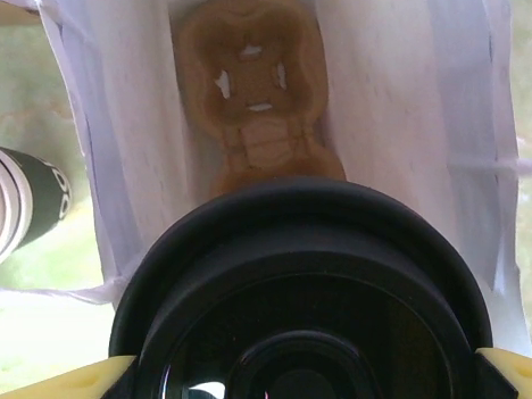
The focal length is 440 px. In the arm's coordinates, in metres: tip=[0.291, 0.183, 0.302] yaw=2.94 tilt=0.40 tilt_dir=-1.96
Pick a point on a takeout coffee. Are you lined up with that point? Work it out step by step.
Takeout coffee: at (301, 349)
Going straight down, the gripper lands at: (307, 375)
Offset right in the picture ≈ -0.002 m
Offset up in the picture ≈ 0.009 m
Picture right, in the arm's axes = (cos(yaw), sin(yaw)) = (cos(2.94), sin(2.94)) = (-0.980, 0.200)
Picture up, in the arm's axes = (-sin(yaw), cos(yaw)) = (-0.200, -0.980)
Move = offset right · picture right + offset up · picture up = -0.002 · (-0.980, 0.200) + 0.009 · (-0.200, -0.980) = (0.000, -0.009) m
Target = tip + move = (0.291, 0.183) + (0.000, -0.009) = (0.291, 0.174) m
Distance to move = √(0.000² + (-0.009)²) = 0.009 m
Lined up (within 0.02 m)? 0.009 < 0.02, so yes
